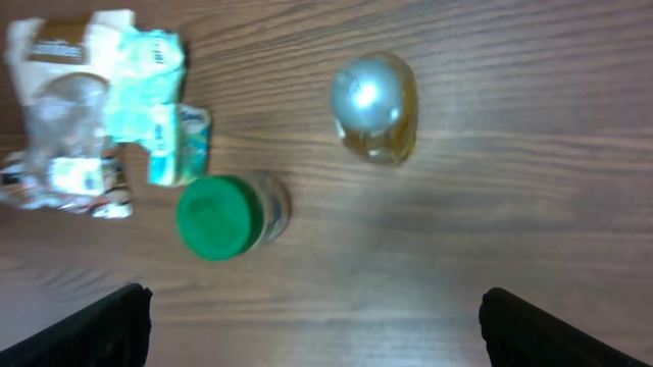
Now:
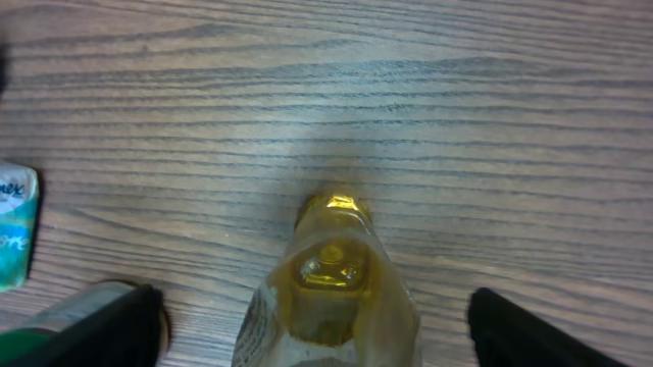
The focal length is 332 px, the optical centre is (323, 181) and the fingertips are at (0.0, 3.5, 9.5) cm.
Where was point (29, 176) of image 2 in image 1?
[205, 113]
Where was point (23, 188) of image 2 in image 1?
[204, 118]
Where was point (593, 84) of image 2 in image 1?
out of view
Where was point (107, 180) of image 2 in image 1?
[245, 111]
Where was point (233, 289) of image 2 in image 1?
[325, 170]
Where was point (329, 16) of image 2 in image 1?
out of view
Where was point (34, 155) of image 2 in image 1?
[204, 104]
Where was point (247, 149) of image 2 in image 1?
[329, 77]
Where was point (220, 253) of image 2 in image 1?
[317, 147]
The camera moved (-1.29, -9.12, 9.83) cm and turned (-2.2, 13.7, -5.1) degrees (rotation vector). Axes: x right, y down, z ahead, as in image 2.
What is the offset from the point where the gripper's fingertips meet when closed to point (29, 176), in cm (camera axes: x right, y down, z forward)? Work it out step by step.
Match in image 1: (205, 113)
Lens distortion: small
With the camera's turn undone = (205, 113) rotated by (2.2, -13.7, 5.1) degrees = (112, 75)
Shift in y = 75 - 176 = -101 px
Pixels from centre = 75 - 181 = -106 px
Depth = (focal length × move down - pixels from centre × move ahead) / shift = (332 × (-9.12) - (-106) × 9.83) / (-101) = (-3027.84 - (-1041.98)) / (-101) = -1985.86 / (-101) = 19.7 cm
Right of the camera ≈ -17.7 cm
Down from the camera ≈ -0.3 cm
Offset = (right, down, depth) - fingertips = (-17.7, -0.3, 19.7) - (0.0, 3.5, 9.5) = (-17.7, -3.8, 10.2) cm
Between the fingers? no
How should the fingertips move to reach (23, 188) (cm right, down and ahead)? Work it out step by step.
Match in image 1: (204, 118)
Lens distortion: small
With the camera's turn undone = (204, 118) rotated by (2.2, -13.7, 5.1) degrees = (110, 80)
Shift in y = 80 - 188 = -108 px
Pixels from centre = 80 - 181 = -101 px
Depth = (focal length × move down - pixels from centre × move ahead) / shift = (332 × (-9.12) - (-101) × 9.83) / (-108) = (-3027.84 - (-992.83)) / (-108) = -2035.01 / (-108) = 18.8 cm
Right of the camera ≈ -17.2 cm
Down from the camera ≈ 0.4 cm
Offset = (right, down, depth) - fingertips = (-17.2, 0.4, 18.8) - (0.0, 3.5, 9.5) = (-17.2, -3.1, 9.3) cm
Between the fingers? no
